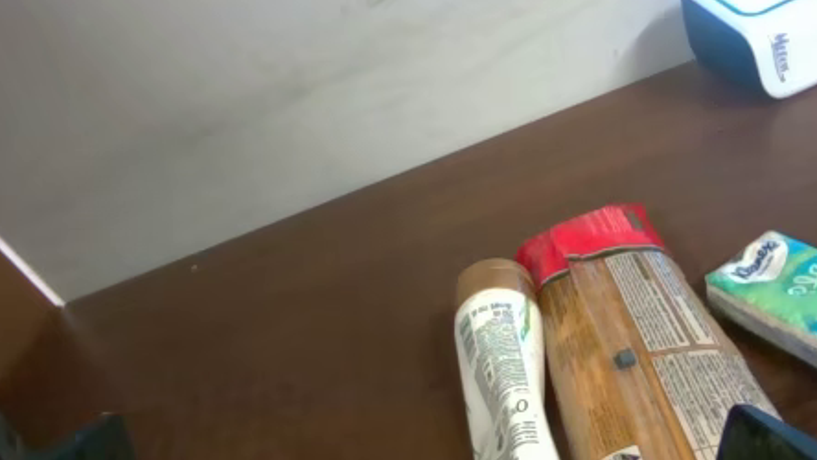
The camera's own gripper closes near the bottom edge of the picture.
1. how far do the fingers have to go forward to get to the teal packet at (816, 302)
approx. 5.8 inches
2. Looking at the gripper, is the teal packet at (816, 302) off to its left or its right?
right
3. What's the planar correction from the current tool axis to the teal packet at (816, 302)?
6.6 inches right; 2.7 inches down
